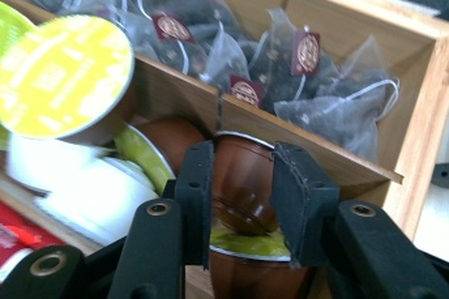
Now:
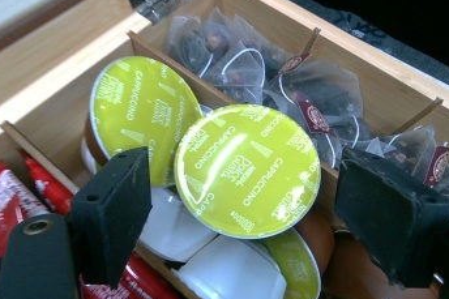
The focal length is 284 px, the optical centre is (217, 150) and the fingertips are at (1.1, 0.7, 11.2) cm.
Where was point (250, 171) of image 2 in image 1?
[59, 76]
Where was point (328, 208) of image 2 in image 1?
[195, 114]
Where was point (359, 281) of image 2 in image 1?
[227, 178]
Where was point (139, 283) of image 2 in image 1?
out of view
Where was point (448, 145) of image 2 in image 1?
[311, 30]
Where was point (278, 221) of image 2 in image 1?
[85, 116]
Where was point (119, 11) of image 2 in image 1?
out of view
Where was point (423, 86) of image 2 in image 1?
out of view
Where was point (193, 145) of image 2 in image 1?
[10, 64]
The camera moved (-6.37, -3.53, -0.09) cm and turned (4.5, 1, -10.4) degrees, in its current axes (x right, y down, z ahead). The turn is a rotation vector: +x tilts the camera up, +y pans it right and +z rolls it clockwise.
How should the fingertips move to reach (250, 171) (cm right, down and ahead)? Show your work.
Match in image 1: (59, 76)
Lens distortion: small
Without the rotation = (59, 76) rotated by (-4.5, -1, 10.4) degrees = (70, 71)
Parallax in x = 70 − 250 = -180 px
Pixels from centre = 70 − 217 = -147 px
Depth = (focal length × move right − pixels from centre × move ahead) ÷ parallax = (284 × (-6.37) − (-147) × (-0.09)) ÷ (-180) = (-1809.08 − 13.23) ÷ (-180) = -1822.31 ÷ (-180) = 10.1 cm
Right of the camera = (x − centre x) × depth ÷ focal length = (250 − 217) × 10.1 ÷ 284 = 1.2 cm
Down from the camera = (y − centre y) × depth ÷ focal length = (171 − 150) × 10.1 ÷ 284 = 0.7 cm
Offset = (right, down, depth) − fingertips = (1.2, 0.7, 10.1) − (1.1, 0.7, 11.2) = (0.1, 0.0, -1.1) cm
Between the fingers? yes
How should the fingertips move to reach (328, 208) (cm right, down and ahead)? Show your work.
Match in image 1: (195, 114)
Lens distortion: small
Without the rotation = (195, 114) rotated by (-4.5, -1, 10.4) degrees = (195, 133)
Parallax in x = 195 − 328 = -133 px
Pixels from centre = 195 − 217 = -22 px
Depth = (focal length × move right − pixels from centre × move ahead) ÷ parallax = (284 × (-6.37) − (-22) × (-0.09)) ÷ (-133) = (-1809.08 − 1.98) ÷ (-133) = -1811.06 ÷ (-133) = 13.6 cm
Right of the camera = (x − centre x) × depth ÷ focal length = (328 − 217) × 13.6 ÷ 284 = 5.3 cm
Down from the camera = (y − centre y) × depth ÷ focal length = (208 − 150) × 13.6 ÷ 284 = 2.8 cm
Offset = (right, down, depth) − fingertips = (5.3, 2.8, 13.6) − (1.1, 0.7, 11.2) = (4.2, 2.1, 2.4) cm
Between the fingers? no
